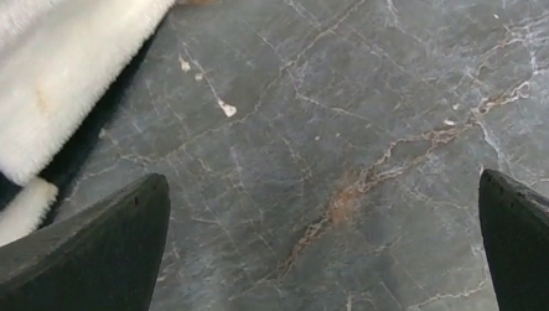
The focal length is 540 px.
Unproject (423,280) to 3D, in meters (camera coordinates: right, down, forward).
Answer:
(0.054, 0.045, 0.191)

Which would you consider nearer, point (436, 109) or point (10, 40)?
point (10, 40)

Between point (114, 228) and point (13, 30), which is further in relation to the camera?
point (13, 30)

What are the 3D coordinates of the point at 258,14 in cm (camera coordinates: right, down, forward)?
(-0.6, -5.6, 21.2)

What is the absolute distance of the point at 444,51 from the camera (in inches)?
8.13

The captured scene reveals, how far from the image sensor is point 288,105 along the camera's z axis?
0.20 meters

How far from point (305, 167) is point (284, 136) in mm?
14

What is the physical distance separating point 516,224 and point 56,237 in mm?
95

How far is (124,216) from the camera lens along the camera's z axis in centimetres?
12.0

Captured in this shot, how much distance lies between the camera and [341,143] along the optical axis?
20.1 cm

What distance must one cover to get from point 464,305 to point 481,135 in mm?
63

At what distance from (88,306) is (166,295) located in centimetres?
9.1

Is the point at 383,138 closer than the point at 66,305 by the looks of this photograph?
No

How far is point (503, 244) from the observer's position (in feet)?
0.41

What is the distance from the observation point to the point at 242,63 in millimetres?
208

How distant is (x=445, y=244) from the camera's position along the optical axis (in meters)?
0.19

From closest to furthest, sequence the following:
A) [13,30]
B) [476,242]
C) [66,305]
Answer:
[66,305] → [13,30] → [476,242]

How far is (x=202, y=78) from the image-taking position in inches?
8.18

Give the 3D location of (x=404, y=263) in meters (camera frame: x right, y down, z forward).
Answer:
(0.047, 0.039, 0.192)

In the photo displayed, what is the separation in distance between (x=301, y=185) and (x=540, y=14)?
0.12 m

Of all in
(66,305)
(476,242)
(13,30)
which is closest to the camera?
(66,305)

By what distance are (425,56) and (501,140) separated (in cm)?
4.4

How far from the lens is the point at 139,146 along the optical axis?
20.4 centimetres
